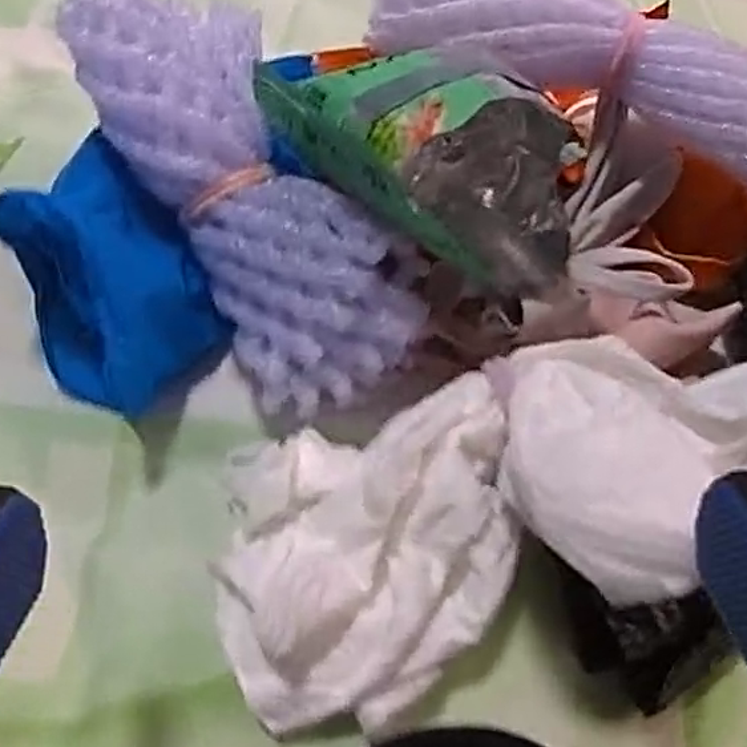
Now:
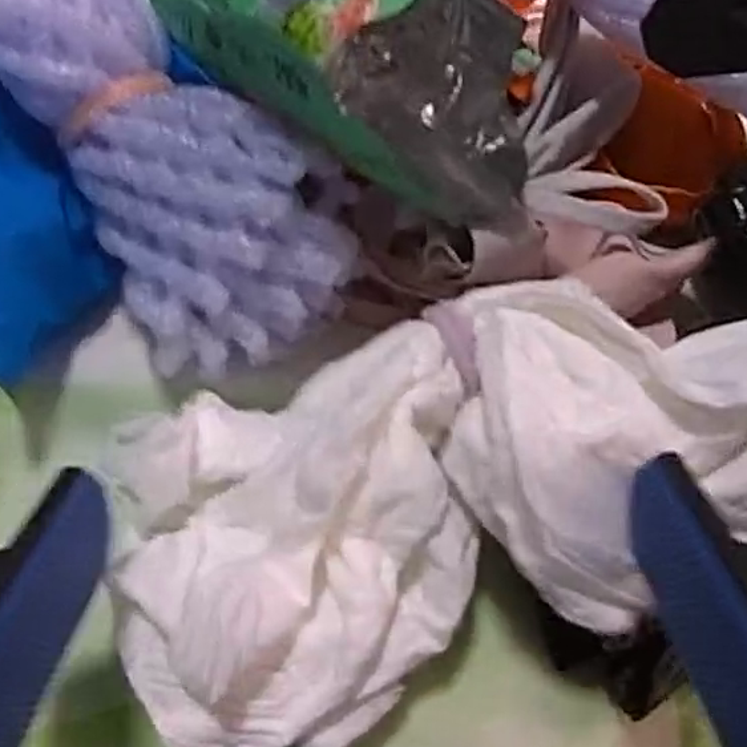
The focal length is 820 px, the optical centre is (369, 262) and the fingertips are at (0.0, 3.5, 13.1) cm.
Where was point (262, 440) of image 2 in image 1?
[347, 465]
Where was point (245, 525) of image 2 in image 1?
[324, 529]
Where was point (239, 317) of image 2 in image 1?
[330, 368]
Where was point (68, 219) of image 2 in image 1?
[187, 283]
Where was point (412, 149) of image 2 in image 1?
[475, 228]
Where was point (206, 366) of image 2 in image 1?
[302, 406]
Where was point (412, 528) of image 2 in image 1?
[455, 536]
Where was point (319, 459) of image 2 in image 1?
[382, 474]
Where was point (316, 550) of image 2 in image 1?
[377, 550]
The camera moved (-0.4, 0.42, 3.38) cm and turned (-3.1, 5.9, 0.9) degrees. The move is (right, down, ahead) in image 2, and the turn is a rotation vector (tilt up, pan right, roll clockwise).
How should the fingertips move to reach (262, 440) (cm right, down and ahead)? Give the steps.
In image 1: (347, 465)
Lens distortion: too large to triangulate
Depth by eye ≈ 13.0 cm
Right of the camera = (x - centre x) × depth / focal length = (262 - 369) × 13.0 / 820 = -1.7 cm
Down from the camera = (y - centre y) × depth / focal length = (440 - 262) × 13.0 / 820 = 2.8 cm
From the fingertips = (right, down, depth) - fingertips = (-1.7, 2.8, 13.0) - (0.0, 3.5, 13.1) = (-1.7, -0.7, -0.1) cm
Between the fingers? yes
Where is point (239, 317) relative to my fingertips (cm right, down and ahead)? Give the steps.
In image 1: (330, 368)
Lens distortion: small
Corrected for the turn = (330, 368) rotated by (3.1, -5.9, -0.9) degrees = (246, 325)
Disparity in y = 325 - 317 = 8 px, too small to triangulate
Depth by eye ≈ 14.3 cm
Right of the camera = (x - centre x) × depth / focal length = (239 - 369) × 14.3 / 820 = -2.3 cm
Down from the camera = (y - centre y) × depth / focal length = (317 - 262) × 14.3 / 820 = 1.0 cm
From the fingertips = (right, down, depth) - fingertips = (-2.3, 1.0, 14.3) - (0.0, 3.5, 13.1) = (-2.3, -2.5, 1.2) cm
Between the fingers? no
